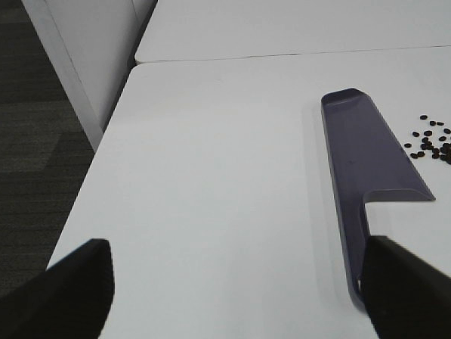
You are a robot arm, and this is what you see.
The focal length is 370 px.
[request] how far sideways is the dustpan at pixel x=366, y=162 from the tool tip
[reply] Right by 17.4 cm
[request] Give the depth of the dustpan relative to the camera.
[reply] 48.7 cm
